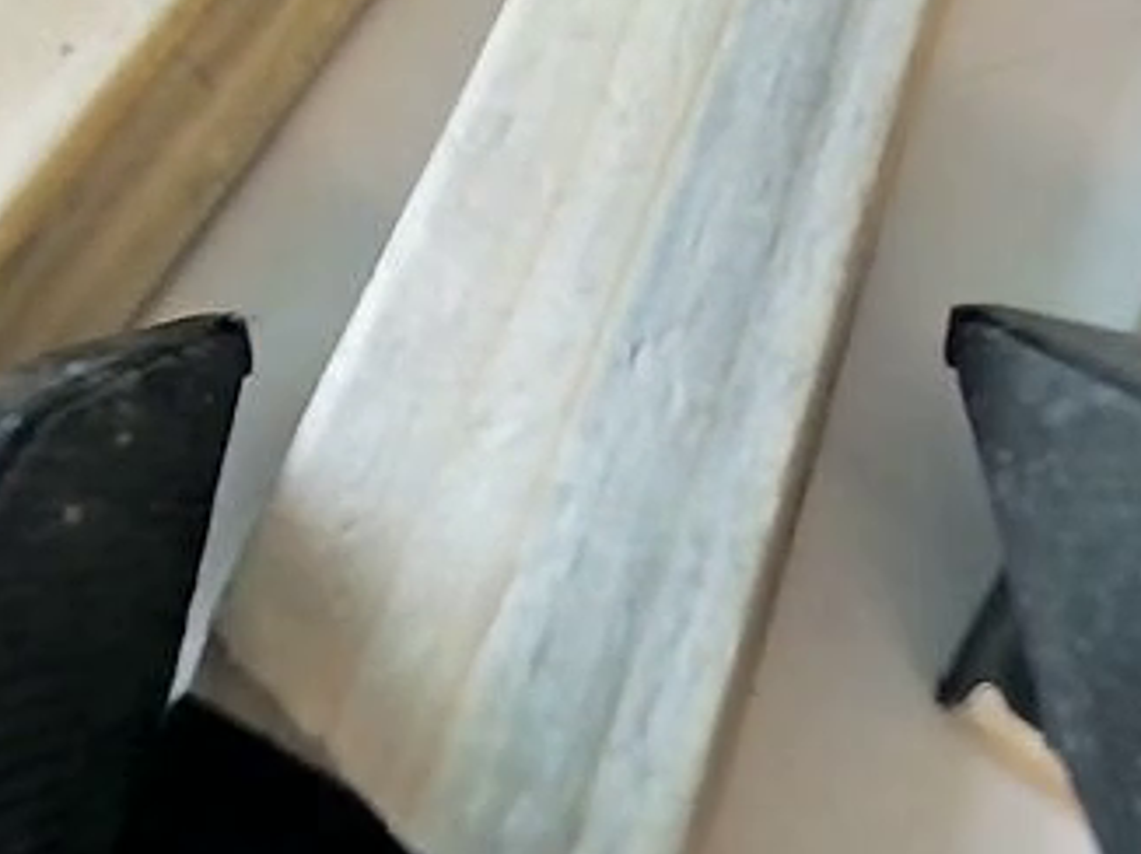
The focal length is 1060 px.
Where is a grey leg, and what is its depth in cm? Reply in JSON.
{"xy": [659, 253], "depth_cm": 9.5}
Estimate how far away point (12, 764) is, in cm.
6.4
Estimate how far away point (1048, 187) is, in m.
0.12
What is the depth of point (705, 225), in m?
0.10
